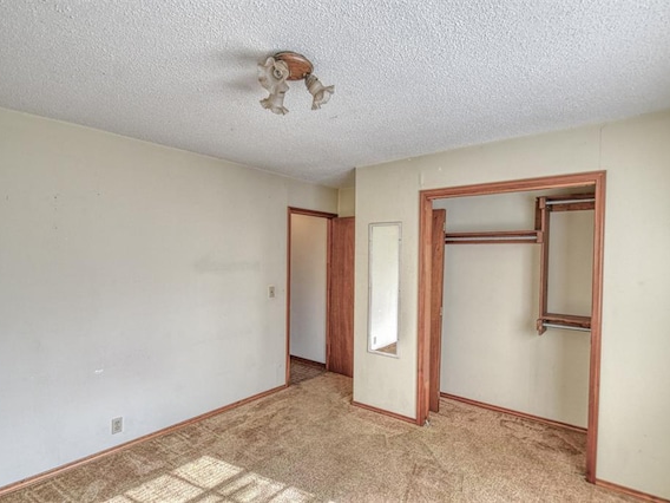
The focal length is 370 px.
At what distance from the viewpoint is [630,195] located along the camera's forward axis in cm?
230

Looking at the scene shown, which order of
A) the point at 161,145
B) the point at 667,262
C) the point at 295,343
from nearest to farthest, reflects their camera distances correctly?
the point at 667,262, the point at 161,145, the point at 295,343

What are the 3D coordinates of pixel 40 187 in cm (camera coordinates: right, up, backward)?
(-193, 42, -244)

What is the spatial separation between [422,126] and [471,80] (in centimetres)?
68

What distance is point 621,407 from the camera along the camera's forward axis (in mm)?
2326

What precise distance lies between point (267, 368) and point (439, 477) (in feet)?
6.78

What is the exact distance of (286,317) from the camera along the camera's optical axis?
4150 mm

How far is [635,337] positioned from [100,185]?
377 centimetres

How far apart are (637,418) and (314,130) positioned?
111 inches

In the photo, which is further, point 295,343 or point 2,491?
point 295,343

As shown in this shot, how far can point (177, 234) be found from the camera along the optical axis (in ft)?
10.3

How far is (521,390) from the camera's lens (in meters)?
3.41

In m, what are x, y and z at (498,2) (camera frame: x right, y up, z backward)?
(0.57, 0.86, -1.26)

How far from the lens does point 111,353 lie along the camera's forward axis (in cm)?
274

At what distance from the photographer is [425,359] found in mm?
3259

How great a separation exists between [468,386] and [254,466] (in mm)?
2247

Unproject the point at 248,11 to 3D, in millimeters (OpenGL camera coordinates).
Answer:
(-312, 865, -1329)

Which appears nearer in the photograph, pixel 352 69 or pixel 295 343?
pixel 352 69

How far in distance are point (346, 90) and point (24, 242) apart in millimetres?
2225

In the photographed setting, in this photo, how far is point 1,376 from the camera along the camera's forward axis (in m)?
2.28

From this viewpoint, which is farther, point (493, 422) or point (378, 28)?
point (493, 422)

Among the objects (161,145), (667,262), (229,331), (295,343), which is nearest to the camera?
(667,262)

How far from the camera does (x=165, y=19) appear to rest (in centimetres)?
139
